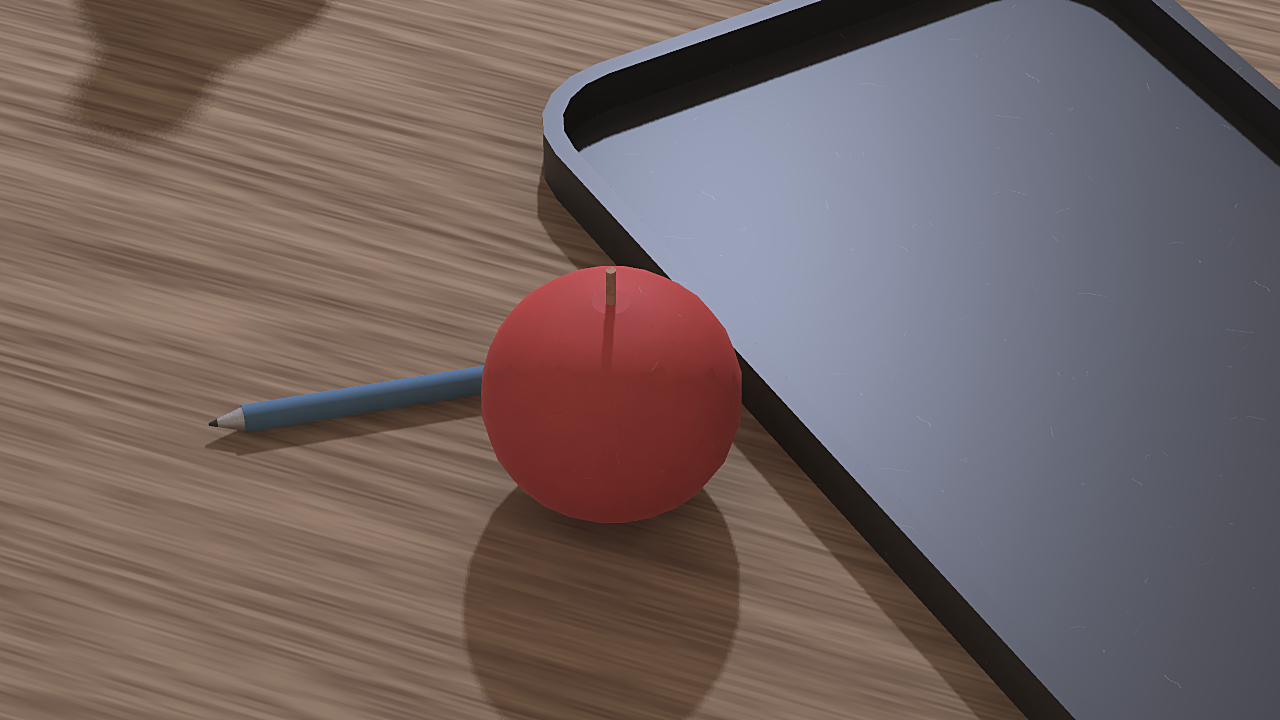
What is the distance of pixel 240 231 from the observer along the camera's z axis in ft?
3.493

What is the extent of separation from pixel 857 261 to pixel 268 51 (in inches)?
7.74

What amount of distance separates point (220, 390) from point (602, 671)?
0.477 feet

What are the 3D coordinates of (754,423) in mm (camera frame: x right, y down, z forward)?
(30, 17, 1004)

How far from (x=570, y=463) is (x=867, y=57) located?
0.229 meters

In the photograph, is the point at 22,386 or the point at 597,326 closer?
the point at 597,326

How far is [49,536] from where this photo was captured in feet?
3.188

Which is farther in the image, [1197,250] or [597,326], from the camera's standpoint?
[1197,250]

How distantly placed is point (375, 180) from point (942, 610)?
0.232m

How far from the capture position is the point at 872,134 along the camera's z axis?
3.586ft

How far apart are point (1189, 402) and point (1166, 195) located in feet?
0.287

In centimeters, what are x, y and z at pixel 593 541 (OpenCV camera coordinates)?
(-1.2, 4.6, 97.0)

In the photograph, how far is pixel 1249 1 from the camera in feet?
3.765

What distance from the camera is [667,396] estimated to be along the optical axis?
93.7 cm

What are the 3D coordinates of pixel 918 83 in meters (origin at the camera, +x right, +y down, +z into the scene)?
(0.081, -0.080, 1.111)

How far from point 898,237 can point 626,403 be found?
0.494ft

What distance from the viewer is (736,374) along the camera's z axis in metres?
0.958

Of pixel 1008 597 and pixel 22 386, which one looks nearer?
pixel 1008 597

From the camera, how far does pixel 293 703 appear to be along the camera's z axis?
927 mm

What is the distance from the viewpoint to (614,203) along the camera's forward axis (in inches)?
41.27

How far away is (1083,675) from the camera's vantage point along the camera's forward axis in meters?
0.930
